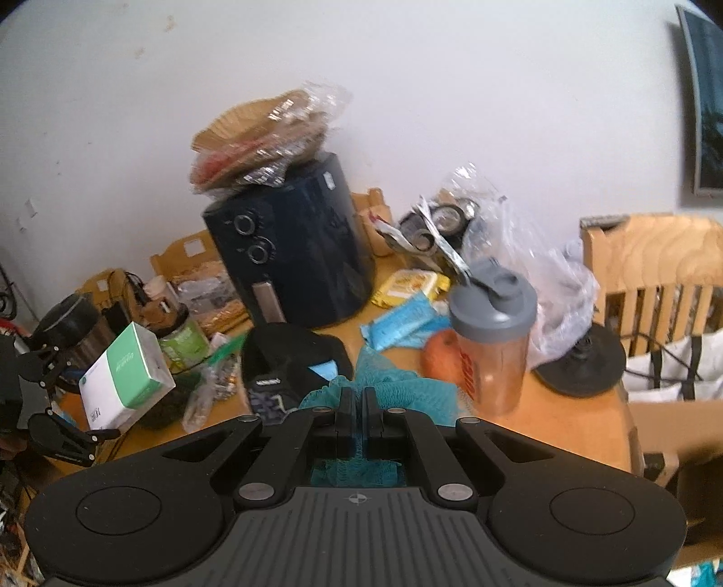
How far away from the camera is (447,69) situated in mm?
588

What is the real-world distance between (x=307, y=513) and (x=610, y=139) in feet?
3.145

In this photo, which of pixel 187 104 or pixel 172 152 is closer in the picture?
pixel 187 104

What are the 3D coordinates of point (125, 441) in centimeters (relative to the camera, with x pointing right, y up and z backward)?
(-44.3, -24.5, -50.3)

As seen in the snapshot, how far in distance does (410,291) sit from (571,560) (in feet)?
1.772

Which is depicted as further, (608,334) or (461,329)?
(608,334)

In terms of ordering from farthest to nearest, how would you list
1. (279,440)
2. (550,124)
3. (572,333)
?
(550,124) > (572,333) > (279,440)

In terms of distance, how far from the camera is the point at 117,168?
824 mm

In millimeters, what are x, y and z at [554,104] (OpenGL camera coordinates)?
(460, 487, -579)

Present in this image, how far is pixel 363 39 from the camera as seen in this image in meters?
0.570

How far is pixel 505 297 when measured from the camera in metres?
0.261

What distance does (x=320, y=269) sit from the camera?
538mm

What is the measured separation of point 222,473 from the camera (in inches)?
2.70

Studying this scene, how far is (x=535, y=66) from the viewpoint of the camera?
534 millimetres

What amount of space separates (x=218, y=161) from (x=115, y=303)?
0.573m

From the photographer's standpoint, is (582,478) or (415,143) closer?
(582,478)

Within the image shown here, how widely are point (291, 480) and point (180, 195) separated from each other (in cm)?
103.2

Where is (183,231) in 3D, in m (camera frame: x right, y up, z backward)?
(-0.547, 0.257, -0.949)

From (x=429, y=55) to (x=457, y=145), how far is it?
0.228 metres

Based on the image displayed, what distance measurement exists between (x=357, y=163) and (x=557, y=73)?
1.803 feet

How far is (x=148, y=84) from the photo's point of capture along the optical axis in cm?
65.5

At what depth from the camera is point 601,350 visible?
37.0cm

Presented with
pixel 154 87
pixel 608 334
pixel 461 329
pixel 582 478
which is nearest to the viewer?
pixel 582 478
